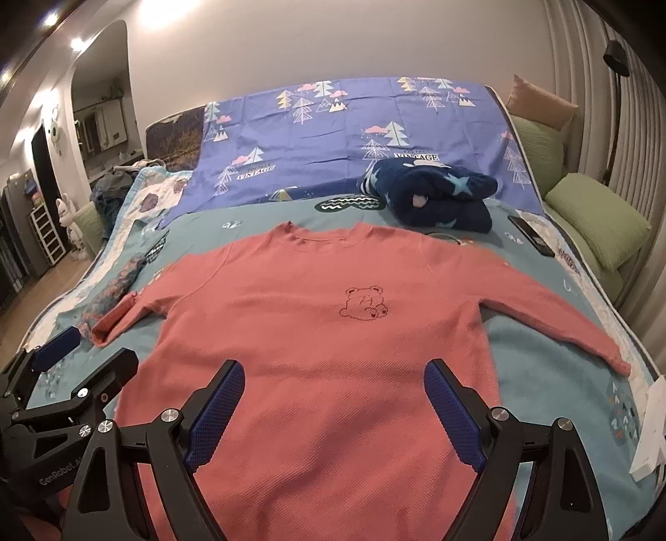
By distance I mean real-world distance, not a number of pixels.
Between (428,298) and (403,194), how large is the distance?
195 mm

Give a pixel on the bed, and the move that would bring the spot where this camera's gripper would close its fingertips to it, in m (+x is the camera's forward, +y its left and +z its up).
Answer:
(541,354), offset (0.070, -0.216, -0.029)

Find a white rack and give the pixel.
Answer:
(46,235)

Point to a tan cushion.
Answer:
(541, 100)

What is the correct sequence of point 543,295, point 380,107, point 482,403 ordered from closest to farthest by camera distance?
point 482,403 → point 543,295 → point 380,107

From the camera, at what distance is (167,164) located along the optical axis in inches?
39.43

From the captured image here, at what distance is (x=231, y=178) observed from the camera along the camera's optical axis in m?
0.862

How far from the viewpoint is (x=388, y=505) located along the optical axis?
0.124 meters

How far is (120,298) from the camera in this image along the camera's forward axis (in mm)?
487

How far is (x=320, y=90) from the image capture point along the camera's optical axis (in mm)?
929

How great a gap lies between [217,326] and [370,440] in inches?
7.58

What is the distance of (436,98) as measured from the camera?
84.0 centimetres

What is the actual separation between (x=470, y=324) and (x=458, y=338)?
2.1 centimetres

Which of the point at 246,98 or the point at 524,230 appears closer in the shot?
the point at 524,230

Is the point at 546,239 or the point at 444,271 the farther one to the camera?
the point at 546,239

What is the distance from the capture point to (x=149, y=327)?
0.278 m

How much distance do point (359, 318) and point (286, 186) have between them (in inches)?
24.55

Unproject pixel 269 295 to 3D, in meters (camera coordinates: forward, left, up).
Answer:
(0.293, 0.076, -0.005)

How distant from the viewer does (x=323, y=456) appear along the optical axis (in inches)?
6.10

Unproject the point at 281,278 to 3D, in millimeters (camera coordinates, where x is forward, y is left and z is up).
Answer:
(319, 68, 17)
